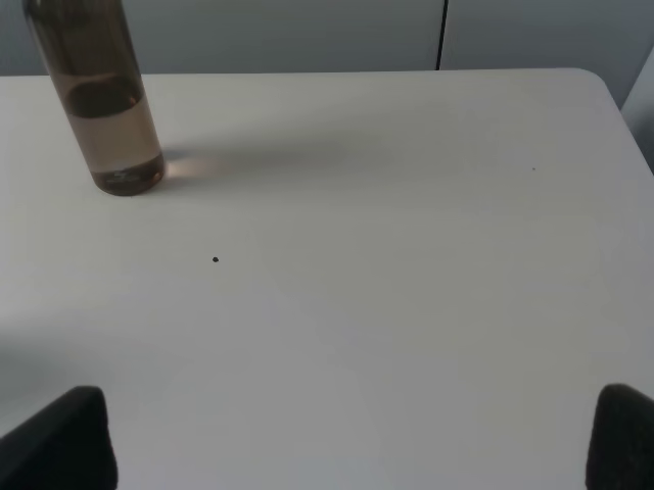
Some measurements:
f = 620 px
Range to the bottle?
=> By my estimate, the bottle is 0.475 m from the camera.
